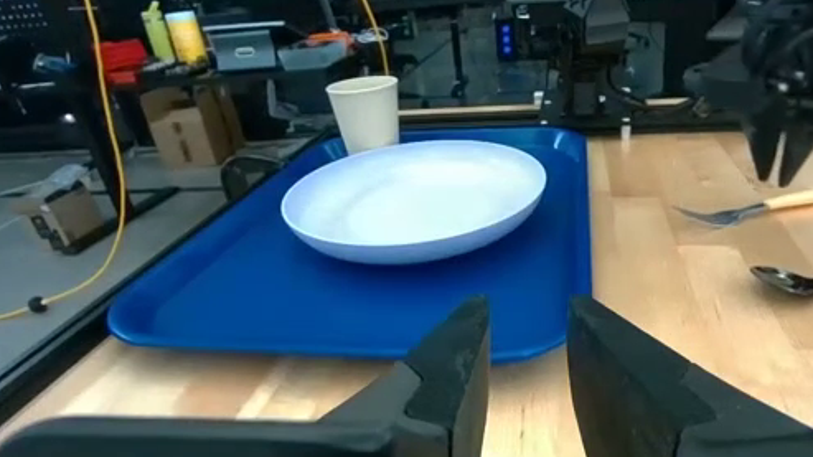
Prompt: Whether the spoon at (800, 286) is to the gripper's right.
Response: yes

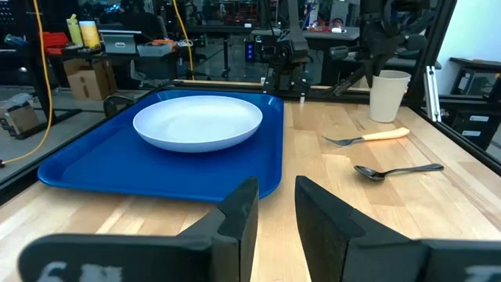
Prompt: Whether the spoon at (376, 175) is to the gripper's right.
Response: yes

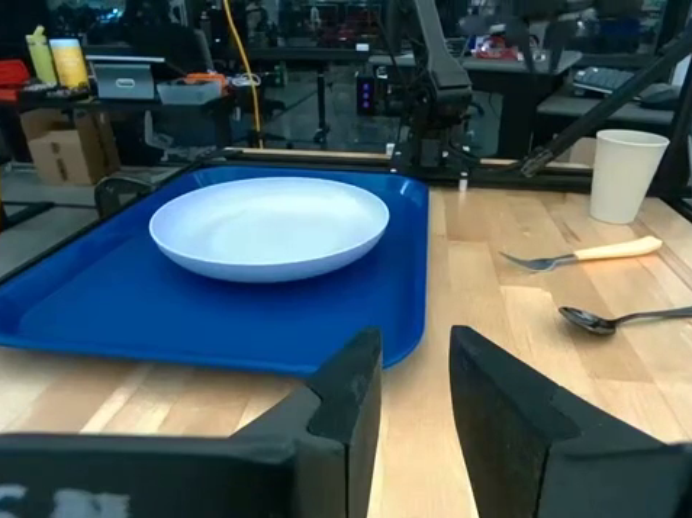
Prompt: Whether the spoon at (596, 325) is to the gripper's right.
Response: yes

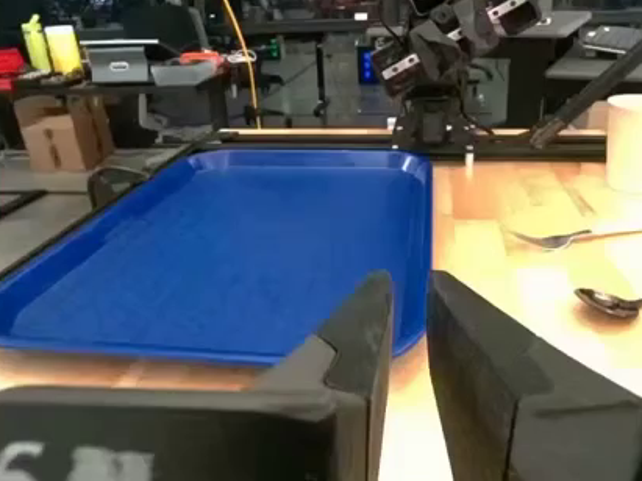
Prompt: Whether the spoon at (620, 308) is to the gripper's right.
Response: yes

